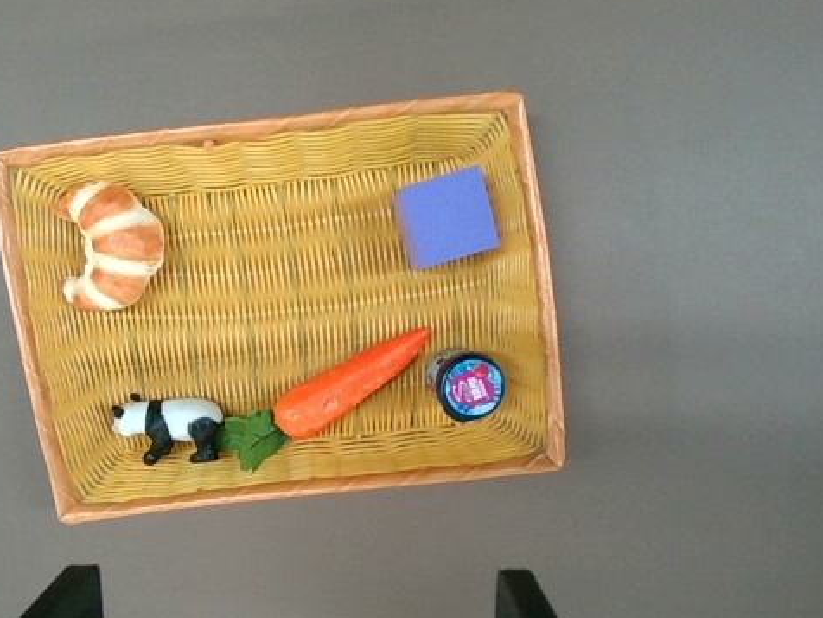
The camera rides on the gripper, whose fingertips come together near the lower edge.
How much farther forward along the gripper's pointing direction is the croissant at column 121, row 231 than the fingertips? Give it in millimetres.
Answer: Something like 349 mm.
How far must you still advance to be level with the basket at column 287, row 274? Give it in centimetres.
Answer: That'd be 39.8 cm.
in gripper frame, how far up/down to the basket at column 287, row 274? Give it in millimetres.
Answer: The gripper's vertical error to the basket at column 287, row 274, expressed in its own frame, is 94 mm up.
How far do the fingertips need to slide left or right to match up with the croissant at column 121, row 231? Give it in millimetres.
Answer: Roughly 155 mm to the left for the croissant at column 121, row 231.
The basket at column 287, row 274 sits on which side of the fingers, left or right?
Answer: Confirmed: left.
